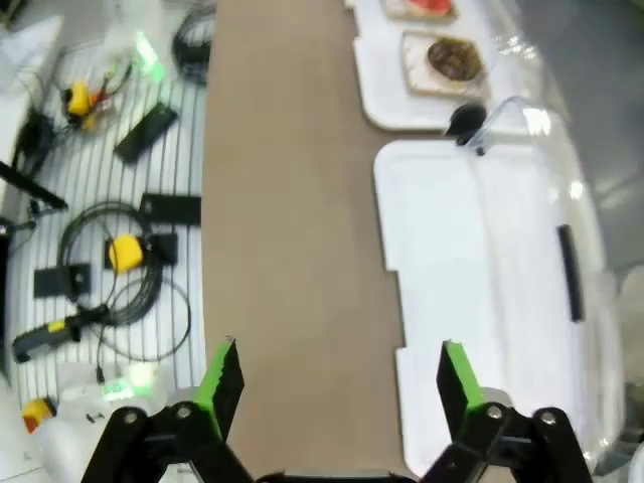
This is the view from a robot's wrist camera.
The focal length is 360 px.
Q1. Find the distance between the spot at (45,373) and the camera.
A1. About 54.1 cm

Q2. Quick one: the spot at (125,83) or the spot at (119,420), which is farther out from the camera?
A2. The spot at (125,83)

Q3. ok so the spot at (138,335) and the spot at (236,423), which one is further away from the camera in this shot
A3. The spot at (138,335)

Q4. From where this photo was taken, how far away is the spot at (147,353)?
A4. About 57.5 cm

